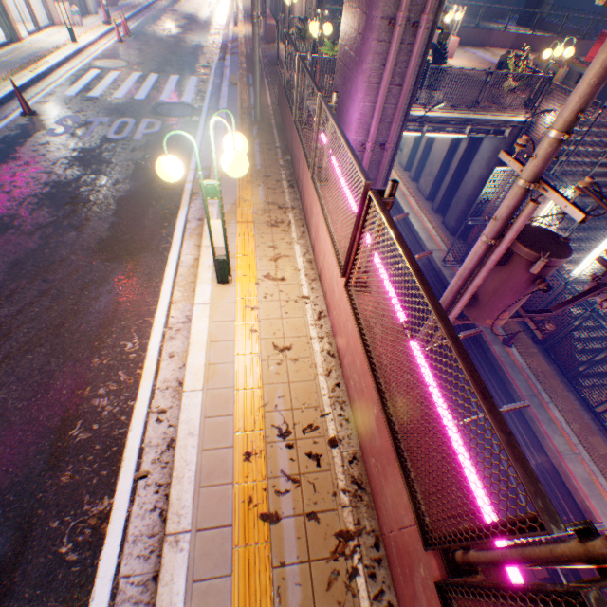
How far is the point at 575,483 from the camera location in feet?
29.7

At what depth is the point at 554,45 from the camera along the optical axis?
23.3 meters

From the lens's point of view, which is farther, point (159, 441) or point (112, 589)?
point (159, 441)

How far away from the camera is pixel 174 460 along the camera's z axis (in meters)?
3.13

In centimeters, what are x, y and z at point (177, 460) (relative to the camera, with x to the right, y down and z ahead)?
(-130, 162, 314)

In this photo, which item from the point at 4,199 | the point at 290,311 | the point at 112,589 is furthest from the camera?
the point at 4,199

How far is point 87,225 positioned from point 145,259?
5.25ft

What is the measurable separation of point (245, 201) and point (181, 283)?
2.44 m

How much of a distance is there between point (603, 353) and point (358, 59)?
43.5 feet

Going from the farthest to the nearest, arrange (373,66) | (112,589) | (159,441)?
(373,66) → (159,441) → (112,589)

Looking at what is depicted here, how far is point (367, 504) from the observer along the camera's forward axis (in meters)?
3.00

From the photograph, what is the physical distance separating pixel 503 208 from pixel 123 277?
18.6ft

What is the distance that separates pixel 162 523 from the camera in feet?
9.66

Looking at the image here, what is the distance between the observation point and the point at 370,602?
2.57m

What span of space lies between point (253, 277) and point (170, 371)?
1895 mm

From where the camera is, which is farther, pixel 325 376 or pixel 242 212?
pixel 242 212

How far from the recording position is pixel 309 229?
225 inches

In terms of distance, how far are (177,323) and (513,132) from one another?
51.3 feet

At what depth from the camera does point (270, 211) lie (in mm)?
6281

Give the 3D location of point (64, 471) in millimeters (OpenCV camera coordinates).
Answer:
(-2495, 1754, 3162)

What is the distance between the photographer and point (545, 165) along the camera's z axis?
3.39m

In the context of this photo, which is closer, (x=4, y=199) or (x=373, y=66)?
(x=4, y=199)

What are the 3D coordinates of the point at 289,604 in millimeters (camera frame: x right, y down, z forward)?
(-114, 2496, 2516)
